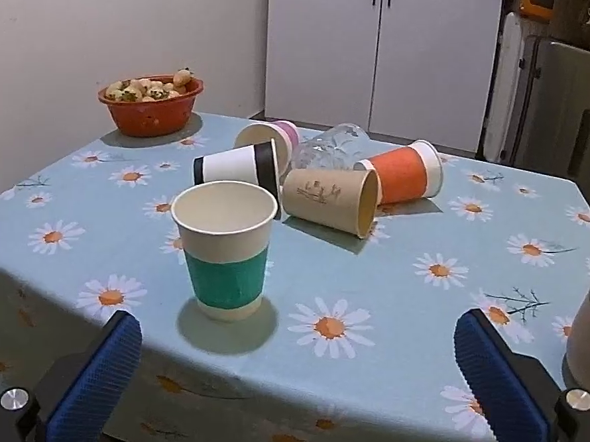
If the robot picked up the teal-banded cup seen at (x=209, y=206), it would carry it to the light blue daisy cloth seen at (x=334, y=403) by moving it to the right in the frame.
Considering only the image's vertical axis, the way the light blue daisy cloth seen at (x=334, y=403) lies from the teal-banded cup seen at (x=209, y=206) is down.
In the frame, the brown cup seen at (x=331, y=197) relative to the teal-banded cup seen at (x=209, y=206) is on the right.
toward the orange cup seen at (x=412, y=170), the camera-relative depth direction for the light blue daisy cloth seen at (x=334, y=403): farther
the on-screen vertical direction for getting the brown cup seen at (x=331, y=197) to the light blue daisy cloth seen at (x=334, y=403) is down
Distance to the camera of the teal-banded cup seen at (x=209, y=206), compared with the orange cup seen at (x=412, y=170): closer.
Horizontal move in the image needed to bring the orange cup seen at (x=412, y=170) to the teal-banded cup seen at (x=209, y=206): left.
